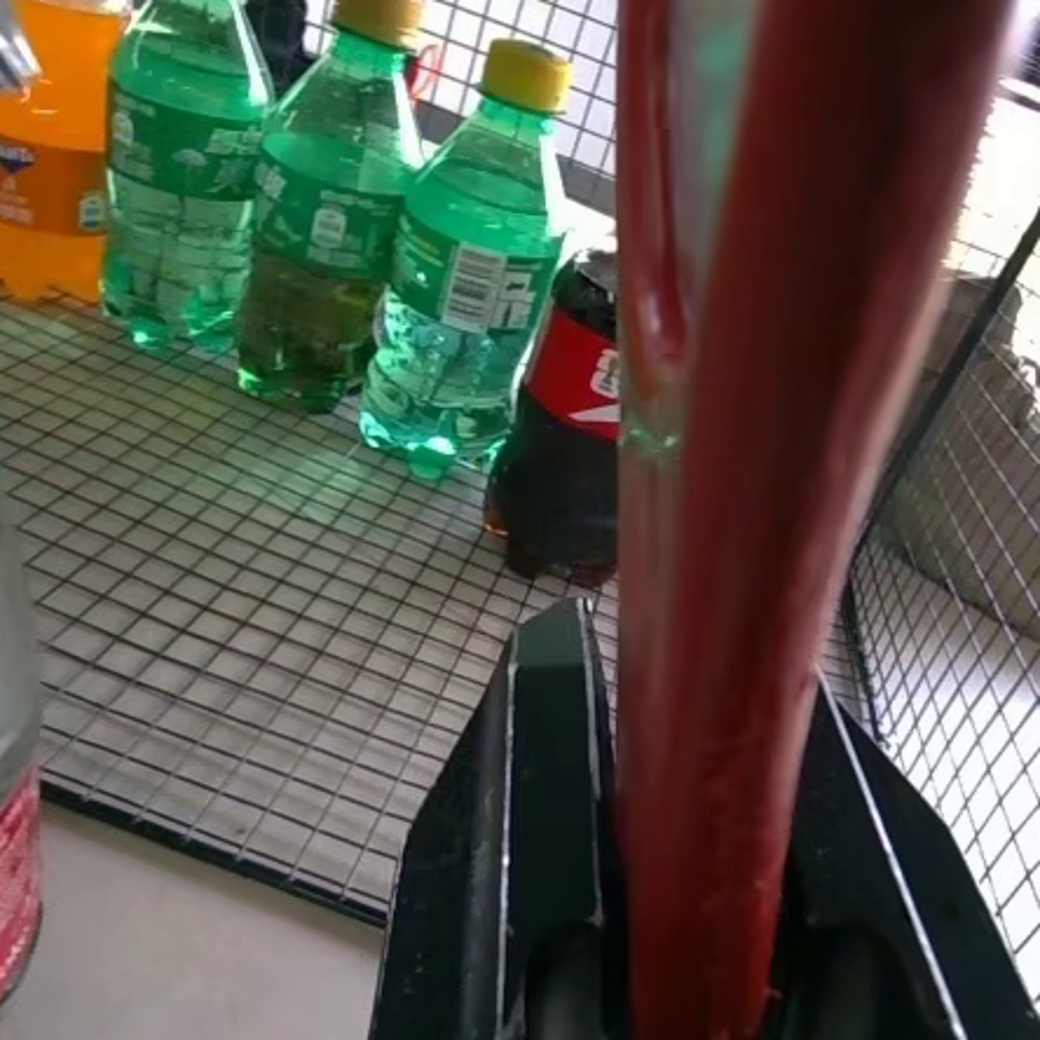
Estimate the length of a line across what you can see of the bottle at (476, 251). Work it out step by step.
True span ≈ 15.7 cm
Opposite edges: (420, 477), (529, 43)
Apparent span = √((529 - 420)² + (477 - 43)²) = 447 px
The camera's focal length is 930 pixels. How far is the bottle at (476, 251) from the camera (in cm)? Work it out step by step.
Depth = focal length × true span / apparent span = 930 × 15.7 / 447 = 32.7 cm
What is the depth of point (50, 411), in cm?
32.7
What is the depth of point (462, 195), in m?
0.31
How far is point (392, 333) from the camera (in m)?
0.34
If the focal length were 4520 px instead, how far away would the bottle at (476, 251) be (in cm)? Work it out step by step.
Depth = focal length × true span / apparent span = 4520 × 15.7 / 447 = 158.8 cm
